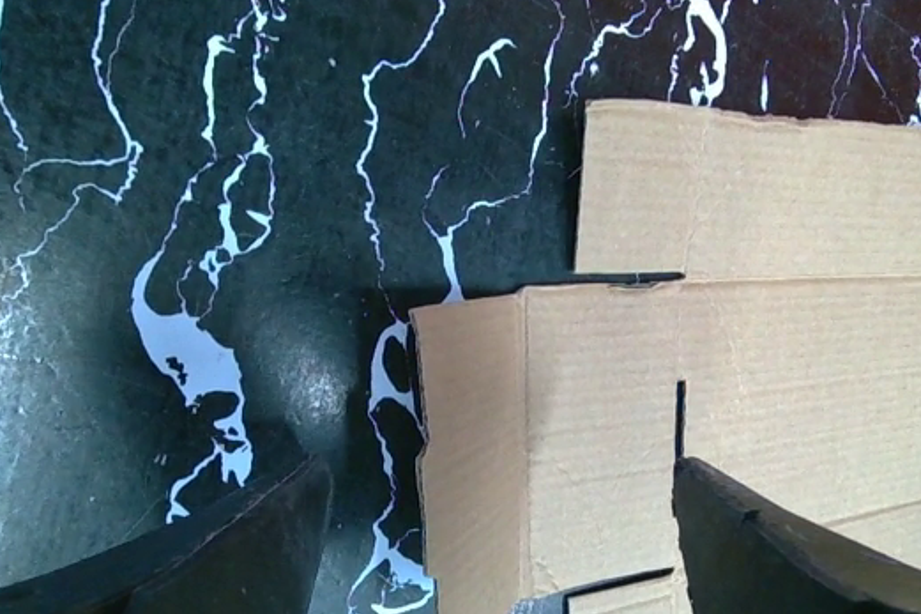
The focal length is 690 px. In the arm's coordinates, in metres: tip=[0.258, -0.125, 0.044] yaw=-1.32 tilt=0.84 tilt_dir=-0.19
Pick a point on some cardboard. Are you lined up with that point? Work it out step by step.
Cardboard: pixel (851, 314)
Spot straight below the gripper: (477, 461)
Gap right in the picture ≈ 0.150 m
Gap up in the picture ≈ 0.033 m
Picture right, in the arm's axes = (cos(yaw), sin(yaw)) = (cos(-1.32), sin(-1.32)) = (0.248, -0.969)
Picture up, in the arm's axes = (-sin(yaw), cos(yaw)) = (0.969, 0.248)
Move = gap right × picture right + gap up × picture up = 0.150 × (0.248, -0.969) + 0.033 × (0.969, 0.248) = (0.069, -0.137) m
New position = tip + move = (0.258, -0.125) + (0.069, -0.137) = (0.327, -0.262) m
Length of the move = √(0.069² + (-0.137)²) = 0.153 m
Lined up (within 0.02 m)? 0.153 ≥ 0.02, so no
